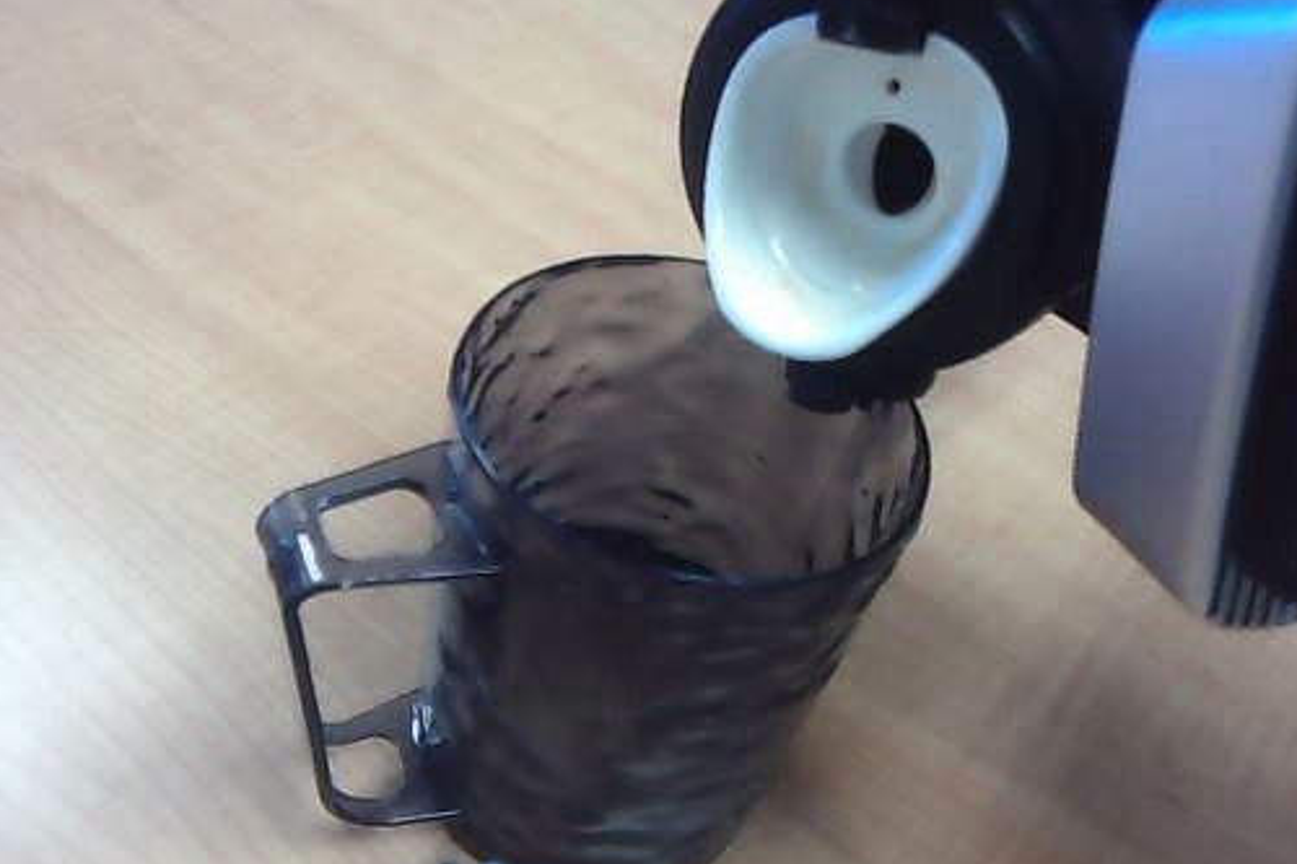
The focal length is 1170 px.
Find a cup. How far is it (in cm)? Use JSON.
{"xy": [667, 540], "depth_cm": 25.0}
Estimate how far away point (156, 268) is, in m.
0.332
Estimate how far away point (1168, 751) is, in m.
0.271
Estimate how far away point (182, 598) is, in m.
0.254
